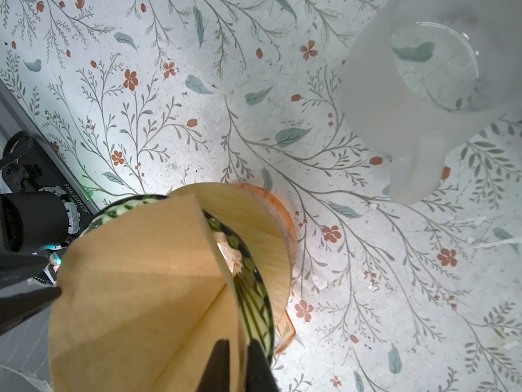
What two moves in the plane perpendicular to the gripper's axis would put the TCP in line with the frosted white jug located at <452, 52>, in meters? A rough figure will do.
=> 0.16 meters right; 0.10 meters up
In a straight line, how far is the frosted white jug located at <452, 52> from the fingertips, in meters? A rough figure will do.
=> 0.24 meters
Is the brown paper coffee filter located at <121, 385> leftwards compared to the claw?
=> yes
